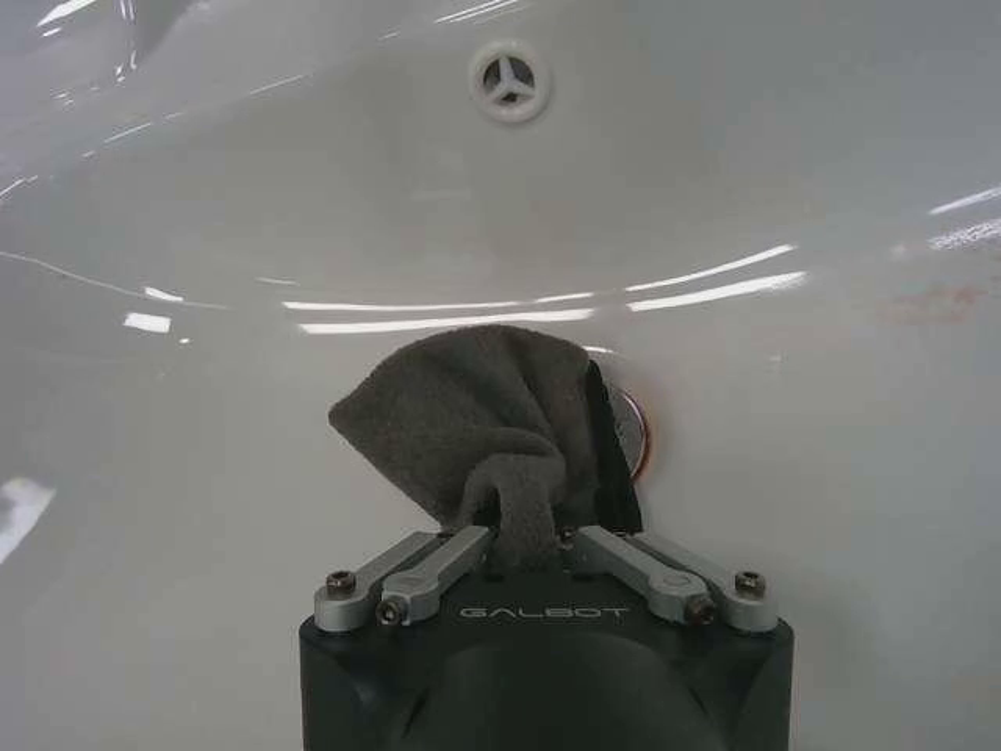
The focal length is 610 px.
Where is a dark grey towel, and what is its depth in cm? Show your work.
Location: (462, 420)
Endpoints: (392, 482), (609, 408)
Size in pixels = √((609 - 392)² + (482 - 408)²) = 229 px
Actual size ≈ 8.0 cm
Distance from the camera = focal length × actual size / size in pixels = 610 × 8.0 / 229 = 21.3 cm
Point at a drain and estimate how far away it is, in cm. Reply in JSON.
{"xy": [635, 432], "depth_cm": 22.9}
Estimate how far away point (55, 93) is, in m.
0.266
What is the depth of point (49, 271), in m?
0.278
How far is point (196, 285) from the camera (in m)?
0.283
